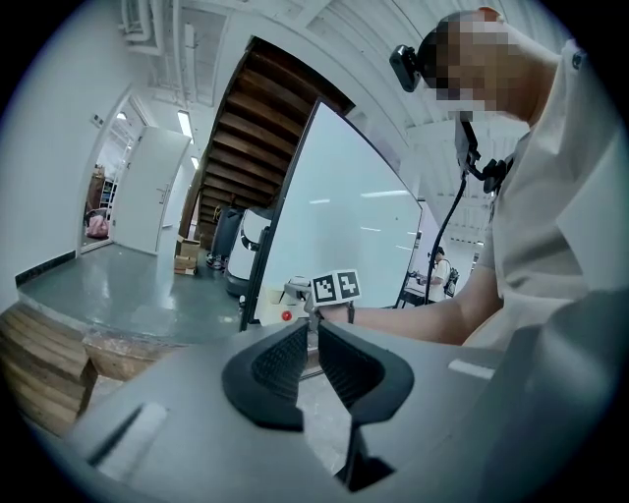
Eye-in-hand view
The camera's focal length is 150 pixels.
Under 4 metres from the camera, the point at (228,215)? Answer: yes
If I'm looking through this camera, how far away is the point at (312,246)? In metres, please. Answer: around 0.55 metres
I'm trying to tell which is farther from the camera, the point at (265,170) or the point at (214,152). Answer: the point at (265,170)
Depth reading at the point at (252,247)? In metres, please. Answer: around 1.61 metres
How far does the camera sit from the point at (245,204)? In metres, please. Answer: around 2.63 metres
